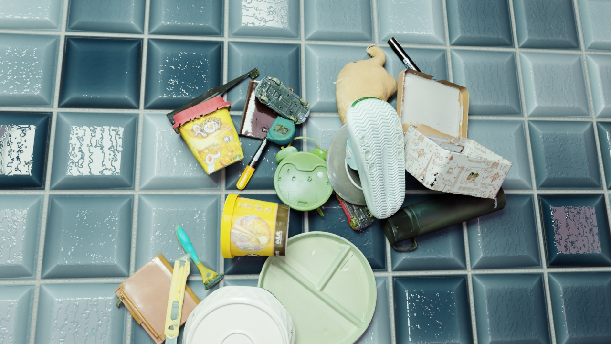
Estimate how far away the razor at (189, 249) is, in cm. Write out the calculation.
Edges: (178, 225), (212, 287)
Physical span across the view ≈ 13.3 cm
Span in the image = √((212 − 178)² + (287 − 225)²) = 71 px
Focal length ≈ 440 px
Depth = focal length × physical span / span in the image = 440 × 13.3 / 71 = 82.4 cm
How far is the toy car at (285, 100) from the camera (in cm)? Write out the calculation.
Edges: (258, 82), (305, 120)
Physical span across the view ≈ 12.2 cm
Span in the image = √((305 − 258)² + (120 − 82)²) = 60 px
Depth = focal length × physical span / span in the image = 440 × 12.2 / 60 = 89.5 cm
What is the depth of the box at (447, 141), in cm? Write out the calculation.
Edges: (401, 71), (495, 199)
Physical span across the view ≈ 31.1 cm
Span in the image = √((495 − 401)² + (199 − 71)²) = 159 px
Depth = focal length × physical span / span in the image = 440 × 31.1 / 159 = 86.1 cm
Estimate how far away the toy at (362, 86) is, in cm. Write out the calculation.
Edges: (338, 112), (396, 80)
Physical span across the view ≈ 14.0 cm
Span in the image = √((396 − 338)² + (112 − 80)²) = 66 px
Depth = focal length × physical span / span in the image = 440 × 14.0 / 66 = 93.3 cm
